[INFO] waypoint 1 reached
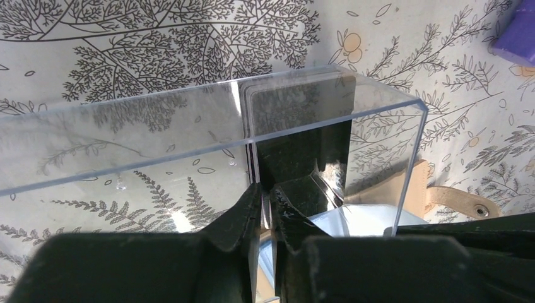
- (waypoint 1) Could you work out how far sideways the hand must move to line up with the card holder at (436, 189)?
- 0.143 metres right
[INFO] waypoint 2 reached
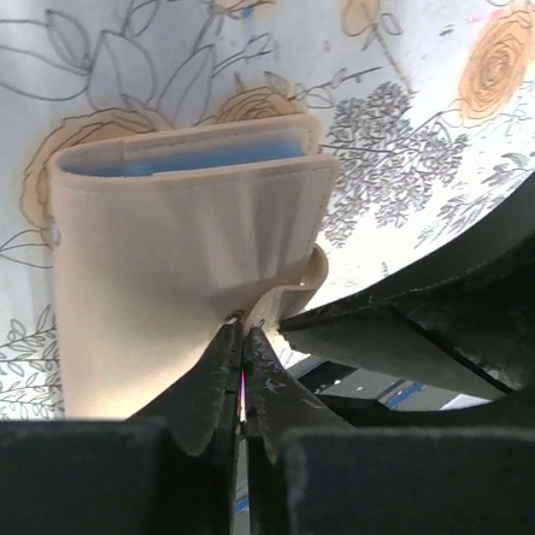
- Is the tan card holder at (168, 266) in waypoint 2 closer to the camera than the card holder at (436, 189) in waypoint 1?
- Yes
